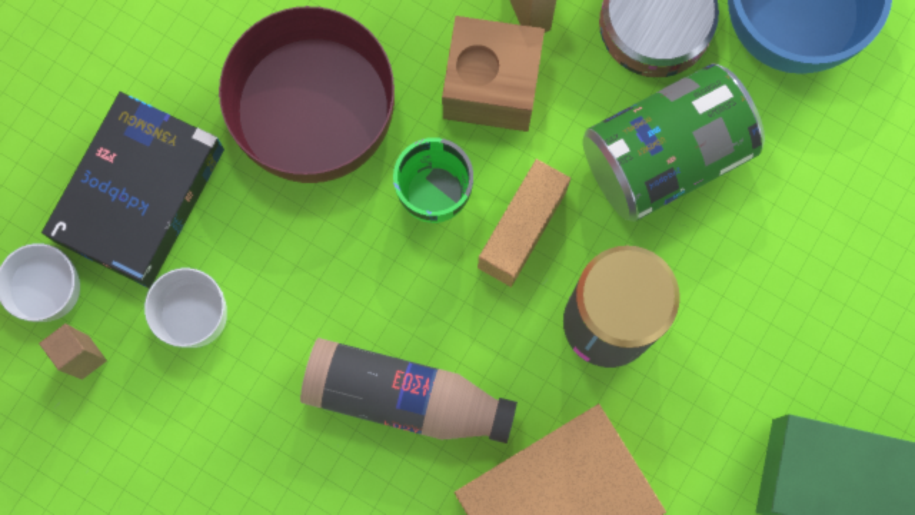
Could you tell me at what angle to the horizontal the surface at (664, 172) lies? 35 degrees
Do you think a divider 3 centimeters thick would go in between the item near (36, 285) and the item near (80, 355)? no
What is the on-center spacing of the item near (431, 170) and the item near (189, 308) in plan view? 19 centimeters
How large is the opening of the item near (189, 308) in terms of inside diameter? 5 centimeters
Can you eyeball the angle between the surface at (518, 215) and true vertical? 90 degrees
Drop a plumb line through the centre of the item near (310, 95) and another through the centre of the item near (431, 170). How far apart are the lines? 11 centimeters
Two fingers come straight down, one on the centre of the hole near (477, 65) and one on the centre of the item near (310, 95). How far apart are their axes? 12 centimeters
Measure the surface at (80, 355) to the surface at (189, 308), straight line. 9 centimeters
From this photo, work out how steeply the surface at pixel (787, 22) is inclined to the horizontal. 0 degrees
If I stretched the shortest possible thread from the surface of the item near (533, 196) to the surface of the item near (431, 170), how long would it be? 3 centimeters
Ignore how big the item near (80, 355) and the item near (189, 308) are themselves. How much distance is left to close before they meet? 4 centimeters
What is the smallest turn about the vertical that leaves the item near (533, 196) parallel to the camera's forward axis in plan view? 29 degrees
